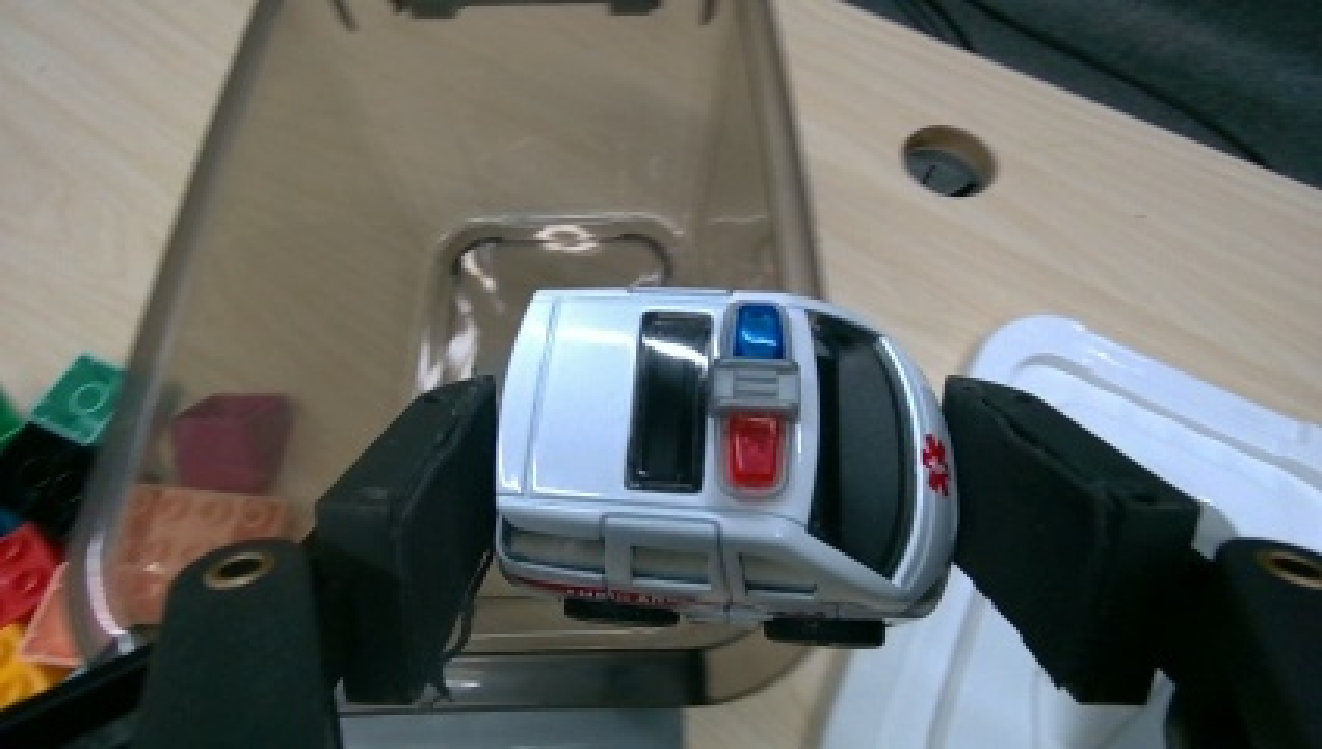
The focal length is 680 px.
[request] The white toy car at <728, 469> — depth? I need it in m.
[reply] Approximately 0.079 metres
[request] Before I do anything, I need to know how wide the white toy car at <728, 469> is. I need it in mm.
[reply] Approximately 57 millimetres
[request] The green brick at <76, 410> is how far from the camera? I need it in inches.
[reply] Approximately 10.6 inches
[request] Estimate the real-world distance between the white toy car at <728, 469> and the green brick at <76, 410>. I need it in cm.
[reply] Approximately 30.6 centimetres
